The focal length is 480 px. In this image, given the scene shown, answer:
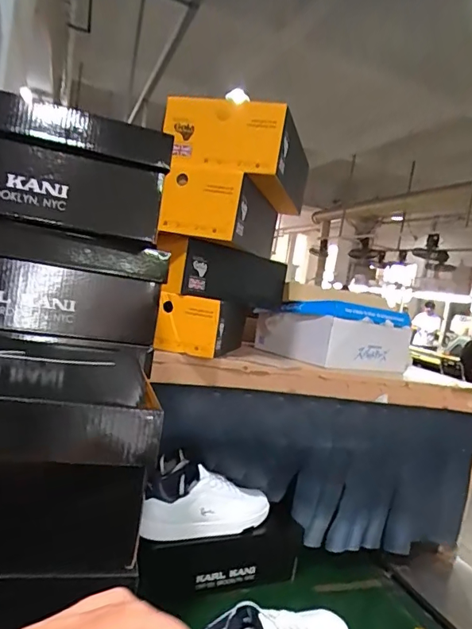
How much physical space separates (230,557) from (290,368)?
1.290ft

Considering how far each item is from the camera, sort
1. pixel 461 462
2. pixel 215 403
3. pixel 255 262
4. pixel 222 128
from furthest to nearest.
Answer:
pixel 461 462, pixel 255 262, pixel 215 403, pixel 222 128

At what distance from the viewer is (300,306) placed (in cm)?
107.8

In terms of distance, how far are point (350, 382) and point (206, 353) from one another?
0.330m

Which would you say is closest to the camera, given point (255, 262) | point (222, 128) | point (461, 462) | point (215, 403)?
point (222, 128)

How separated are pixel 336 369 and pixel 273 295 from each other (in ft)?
0.703

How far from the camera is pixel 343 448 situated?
0.994 m

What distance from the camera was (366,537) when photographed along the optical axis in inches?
42.63

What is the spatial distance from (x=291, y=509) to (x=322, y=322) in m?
0.408

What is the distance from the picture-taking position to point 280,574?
0.995 metres

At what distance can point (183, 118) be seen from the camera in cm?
84.1

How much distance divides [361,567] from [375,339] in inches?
20.56

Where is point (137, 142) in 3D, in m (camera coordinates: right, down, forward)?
(-0.111, -0.195, 0.540)

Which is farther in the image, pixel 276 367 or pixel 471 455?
pixel 471 455

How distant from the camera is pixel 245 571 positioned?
96.6 cm

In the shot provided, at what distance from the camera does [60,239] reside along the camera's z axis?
0.544 meters

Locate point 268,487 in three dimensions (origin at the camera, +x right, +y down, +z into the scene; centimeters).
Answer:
(6.9, 37.3, 102.9)

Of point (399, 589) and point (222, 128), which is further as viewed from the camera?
point (399, 589)

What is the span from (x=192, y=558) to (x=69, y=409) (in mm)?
702

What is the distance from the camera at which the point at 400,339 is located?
1145 millimetres

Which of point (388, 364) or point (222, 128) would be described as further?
point (388, 364)

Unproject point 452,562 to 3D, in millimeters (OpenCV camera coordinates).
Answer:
(531, 609, 1169)

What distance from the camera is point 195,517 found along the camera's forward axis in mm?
903
